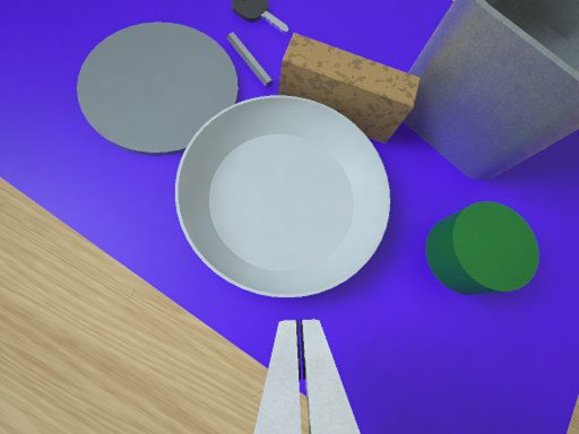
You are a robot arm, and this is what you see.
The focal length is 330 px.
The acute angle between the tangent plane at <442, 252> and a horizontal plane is 90°.
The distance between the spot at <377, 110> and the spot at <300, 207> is 6.6cm.
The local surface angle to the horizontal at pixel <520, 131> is 90°.
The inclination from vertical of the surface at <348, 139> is 36°.
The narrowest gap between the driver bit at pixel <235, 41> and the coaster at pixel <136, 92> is 0.7cm.
